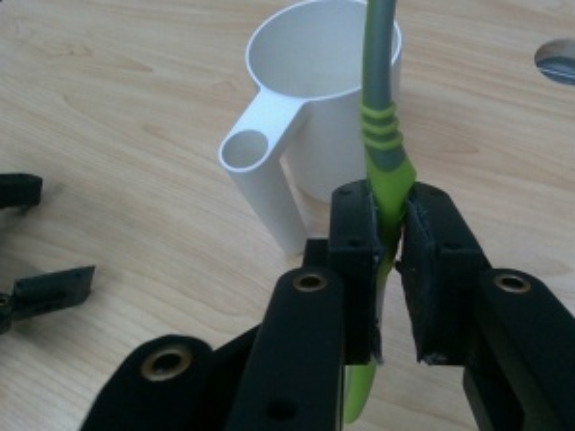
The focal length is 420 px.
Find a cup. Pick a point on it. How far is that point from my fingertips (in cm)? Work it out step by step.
Where the fingertips would meet: pixel (377, 231), depth ≈ 11.2 cm
Cup: pixel (298, 122), depth ≈ 18.3 cm
Ahead = object depth − fingertip depth = 18.3 − 11.2 = 7.1 cm
Right of the fingertips ≈ -2.9 cm
Down from the fingertips ≈ -4.2 cm
Straight-line distance = √(ahead² + right² + down²) = √(7.1² + (-2.9)² + (-4.2)²) = 8.7 cm
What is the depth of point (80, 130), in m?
0.327
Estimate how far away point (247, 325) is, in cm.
23.3
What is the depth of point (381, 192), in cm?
10.3
